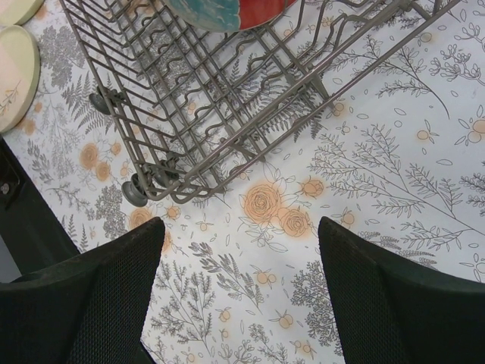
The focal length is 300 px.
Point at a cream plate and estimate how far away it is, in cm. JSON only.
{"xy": [19, 51], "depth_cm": 55.1}
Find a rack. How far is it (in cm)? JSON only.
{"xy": [199, 101], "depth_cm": 36.6}
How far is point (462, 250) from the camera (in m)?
0.238
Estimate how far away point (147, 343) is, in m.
0.364
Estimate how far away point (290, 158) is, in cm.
30.9
